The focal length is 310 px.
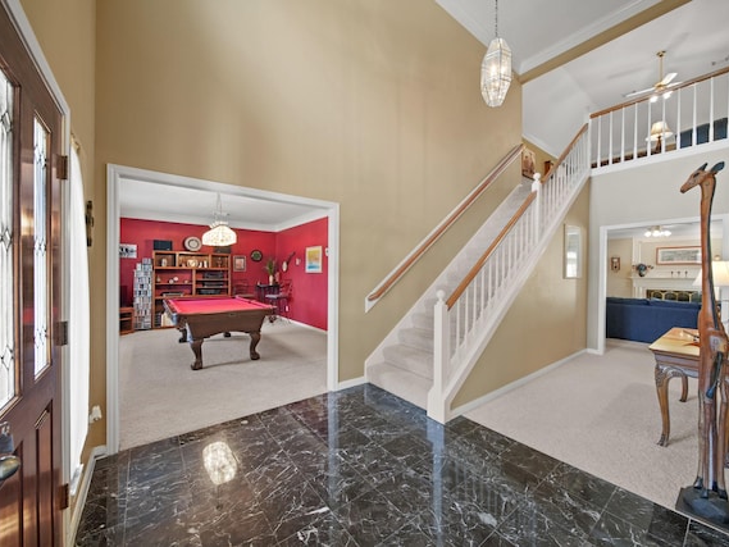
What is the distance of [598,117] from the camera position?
5371 millimetres

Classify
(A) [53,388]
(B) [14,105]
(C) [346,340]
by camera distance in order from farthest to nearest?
1. (C) [346,340]
2. (A) [53,388]
3. (B) [14,105]

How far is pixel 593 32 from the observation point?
185 inches

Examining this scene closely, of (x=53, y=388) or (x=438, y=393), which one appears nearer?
(x=53, y=388)

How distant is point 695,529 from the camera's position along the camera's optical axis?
1659 mm

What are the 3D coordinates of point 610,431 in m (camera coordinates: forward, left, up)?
(2.64, -2.06, -1.32)

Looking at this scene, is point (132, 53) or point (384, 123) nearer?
point (132, 53)

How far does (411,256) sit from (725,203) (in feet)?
13.8

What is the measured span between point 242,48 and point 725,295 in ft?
21.1

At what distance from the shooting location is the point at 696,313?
17.0 feet

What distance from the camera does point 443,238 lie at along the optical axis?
453cm

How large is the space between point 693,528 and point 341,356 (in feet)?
9.00

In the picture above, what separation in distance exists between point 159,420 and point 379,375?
6.97 ft

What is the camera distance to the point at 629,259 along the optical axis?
9485 mm

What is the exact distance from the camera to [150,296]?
23.7 feet

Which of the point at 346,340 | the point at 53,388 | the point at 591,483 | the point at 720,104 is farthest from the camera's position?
the point at 720,104

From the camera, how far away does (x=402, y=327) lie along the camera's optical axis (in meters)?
4.05

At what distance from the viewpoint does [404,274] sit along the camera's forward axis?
4060 millimetres

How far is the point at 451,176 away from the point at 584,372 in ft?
10.6

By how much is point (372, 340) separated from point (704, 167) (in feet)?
9.98

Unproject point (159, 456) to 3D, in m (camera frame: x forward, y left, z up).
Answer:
(2.27, 1.48, -1.32)

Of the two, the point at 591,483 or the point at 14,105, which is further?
the point at 591,483

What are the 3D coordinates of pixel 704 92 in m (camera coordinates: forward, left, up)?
(6.38, -6.87, 3.65)
